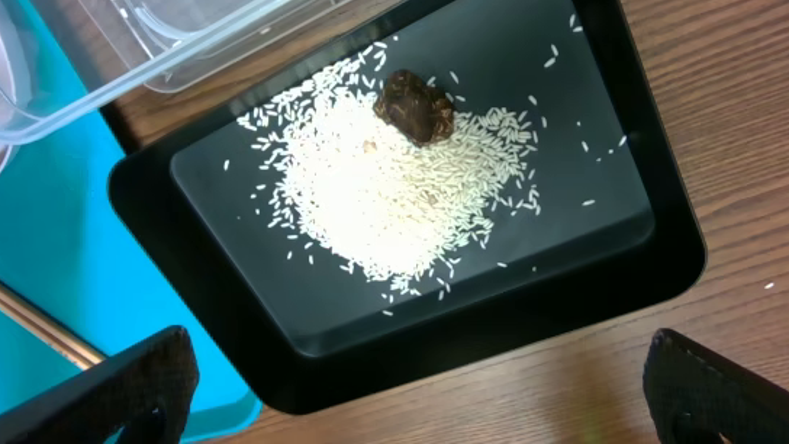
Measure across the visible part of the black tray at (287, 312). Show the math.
Actual size ≈ 19.4 cm
Edge pixels: (343, 38), (458, 364)
Size in pixels = √((458 − 343)² + (364 − 38)²) = 346 px
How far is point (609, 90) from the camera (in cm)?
24.0
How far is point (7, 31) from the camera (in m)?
0.245
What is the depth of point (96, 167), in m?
0.292
